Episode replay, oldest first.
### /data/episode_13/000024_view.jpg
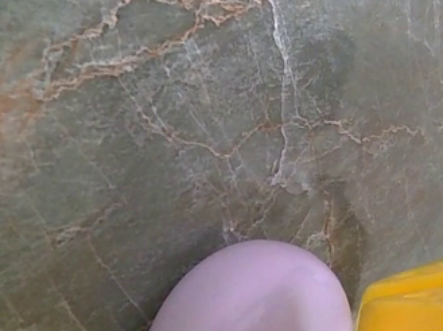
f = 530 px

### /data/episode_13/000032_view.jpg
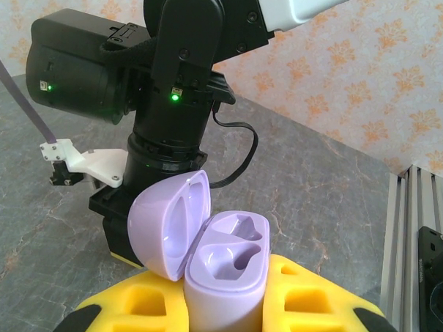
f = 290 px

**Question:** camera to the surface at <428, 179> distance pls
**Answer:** Roughly 60.1 centimetres

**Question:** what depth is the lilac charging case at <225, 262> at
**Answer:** Roughly 7.7 centimetres

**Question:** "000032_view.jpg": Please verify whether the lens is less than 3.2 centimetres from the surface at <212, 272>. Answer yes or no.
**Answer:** No

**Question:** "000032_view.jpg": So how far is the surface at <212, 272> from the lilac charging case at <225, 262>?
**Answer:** Roughly 0.5 centimetres

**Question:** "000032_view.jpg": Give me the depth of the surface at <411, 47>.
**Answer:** Roughly 54.3 centimetres

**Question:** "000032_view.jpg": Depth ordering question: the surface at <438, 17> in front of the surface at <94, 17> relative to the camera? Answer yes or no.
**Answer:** No

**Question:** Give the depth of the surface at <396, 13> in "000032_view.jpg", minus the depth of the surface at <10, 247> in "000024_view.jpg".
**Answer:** 45.2 centimetres

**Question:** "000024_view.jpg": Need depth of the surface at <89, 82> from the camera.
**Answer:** Roughly 8.6 centimetres

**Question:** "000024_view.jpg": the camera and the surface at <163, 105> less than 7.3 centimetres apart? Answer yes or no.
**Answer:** No

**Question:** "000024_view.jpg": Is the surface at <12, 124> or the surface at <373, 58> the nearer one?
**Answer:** The surface at <12, 124>

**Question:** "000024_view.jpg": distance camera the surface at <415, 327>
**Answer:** Roughly 10.6 centimetres

